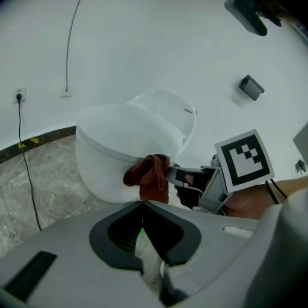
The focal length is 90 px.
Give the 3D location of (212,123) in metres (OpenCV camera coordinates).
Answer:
(0.526, -0.270, 0.735)

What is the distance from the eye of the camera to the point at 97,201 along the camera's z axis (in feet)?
1.34

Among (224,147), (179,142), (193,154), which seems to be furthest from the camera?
(193,154)

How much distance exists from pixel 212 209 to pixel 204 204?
1.6cm

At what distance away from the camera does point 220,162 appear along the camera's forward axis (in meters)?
0.10

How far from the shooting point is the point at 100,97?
69.7 centimetres

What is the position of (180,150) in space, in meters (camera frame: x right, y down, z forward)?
(0.103, -0.013, 0.352)

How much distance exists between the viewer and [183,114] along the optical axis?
494 millimetres

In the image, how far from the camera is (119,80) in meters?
0.74

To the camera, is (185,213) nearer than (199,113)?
Yes

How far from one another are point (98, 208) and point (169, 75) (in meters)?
1.14

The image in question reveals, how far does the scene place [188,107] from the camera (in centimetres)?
48.3

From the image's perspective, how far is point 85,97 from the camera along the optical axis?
1.857 ft

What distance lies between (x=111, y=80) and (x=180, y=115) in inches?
29.44

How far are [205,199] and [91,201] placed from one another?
535mm

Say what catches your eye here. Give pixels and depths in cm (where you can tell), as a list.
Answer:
- toilet (119, 142): 18.9 cm
- cloth (147, 177)

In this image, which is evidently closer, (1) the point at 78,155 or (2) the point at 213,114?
(1) the point at 78,155

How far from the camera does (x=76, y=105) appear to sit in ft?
1.77
